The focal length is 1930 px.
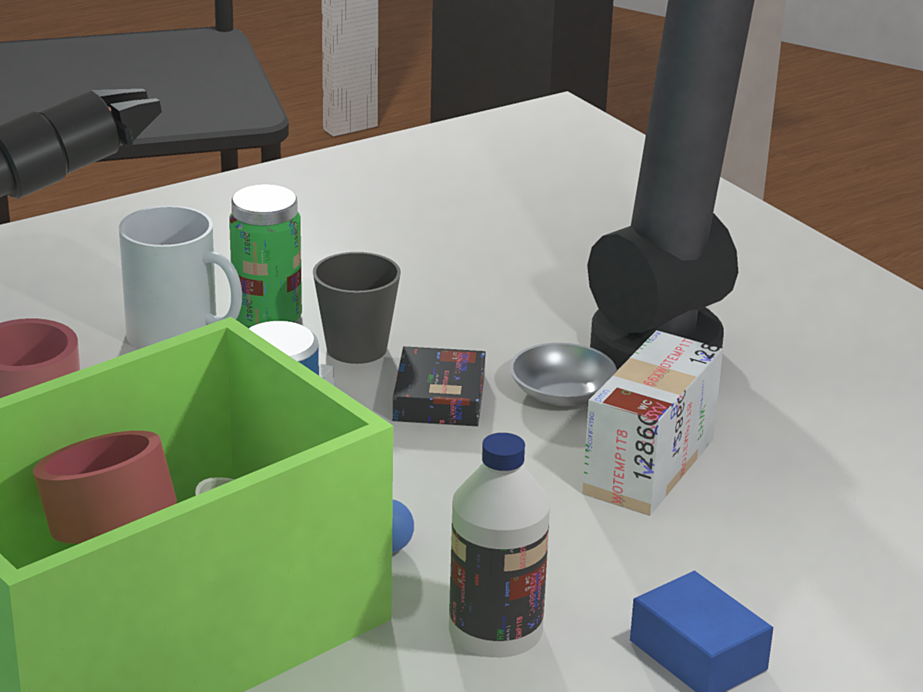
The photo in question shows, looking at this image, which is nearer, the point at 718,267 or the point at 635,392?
the point at 635,392

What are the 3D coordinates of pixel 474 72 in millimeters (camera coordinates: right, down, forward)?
(24, -512, 3618)

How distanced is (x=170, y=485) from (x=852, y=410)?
0.65 m

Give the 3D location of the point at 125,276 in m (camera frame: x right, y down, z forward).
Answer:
(-0.304, -0.063, 1.750)

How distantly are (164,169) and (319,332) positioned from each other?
1917 mm

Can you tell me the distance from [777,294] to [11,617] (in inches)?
37.22

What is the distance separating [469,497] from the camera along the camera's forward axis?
135.9 centimetres

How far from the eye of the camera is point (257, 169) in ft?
6.98

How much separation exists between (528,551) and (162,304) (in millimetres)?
527

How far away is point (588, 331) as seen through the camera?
5.999ft

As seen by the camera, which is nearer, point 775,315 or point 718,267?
point 718,267

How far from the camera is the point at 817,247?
1.99 metres

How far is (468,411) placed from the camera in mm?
1668

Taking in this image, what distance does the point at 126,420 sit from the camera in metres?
1.44

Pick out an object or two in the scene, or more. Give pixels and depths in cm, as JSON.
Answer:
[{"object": "box", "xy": [651, 421], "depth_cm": 152.2}]

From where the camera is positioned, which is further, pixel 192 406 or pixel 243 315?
pixel 243 315

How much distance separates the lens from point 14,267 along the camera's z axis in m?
1.91

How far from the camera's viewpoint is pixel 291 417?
1436 millimetres
